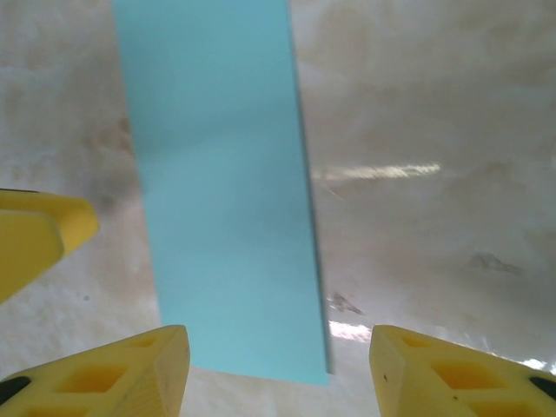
(1) How far off is the paper @ column 226, row 191 from whoever took this picture? (in mm) Just the number.
Solution: 153
(2) Can you tell how far the surface at column 316, row 187 is from the camera? (in mm) Just the number.
Solution: 132
(3) What's the range from the camera to the surface at column 286, row 263? (in mm) Just the number.
Solution: 143
(4) Depth estimate for the surface at column 168, row 139, please. (in mm) Just the number.
Solution: 167
(5) what depth is the surface at column 157, row 133 at
(in mm) Just the number.
Solution: 170
(6) how far away is the surface at column 286, row 263 from the surface at column 157, row 133
(in mm) Just the number.
Solution: 92
